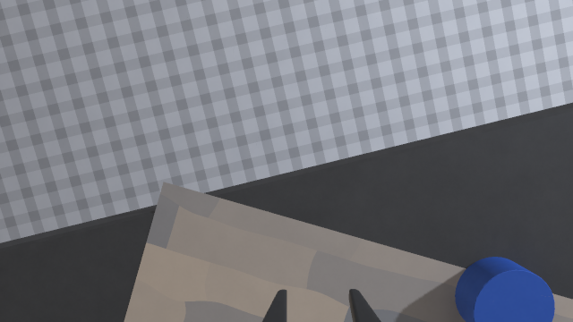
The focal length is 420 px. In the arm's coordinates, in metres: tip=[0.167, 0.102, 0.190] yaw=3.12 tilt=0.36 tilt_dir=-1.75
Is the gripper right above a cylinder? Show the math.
Cylinder: pixel (502, 293)
Where the gripper would land: (293, 214)
Error right in the image ~ 0.131 m
Error up in the image ~ -0.048 m
Image right, in the arm's axes = (cos(yaw), sin(yaw)) = (cos(3.12), sin(3.12)) = (-1.000, 0.022)
Image up, in the arm's axes = (-sin(yaw), cos(yaw)) = (-0.022, -1.000)
Move = error right * image right + error up * image up = 0.131 * (-1.000, 0.022) + (-0.048) * (-0.022, -1.000) = (-0.130, 0.051) m
New position = tip + move = (0.167, 0.102) + (-0.130, 0.051) = (0.037, 0.153) m
Length of the move = sqrt((-0.130)**2 + 0.051**2) = 0.140 m
Lined up (within 0.02 m)? 0.140 >= 0.02, so no
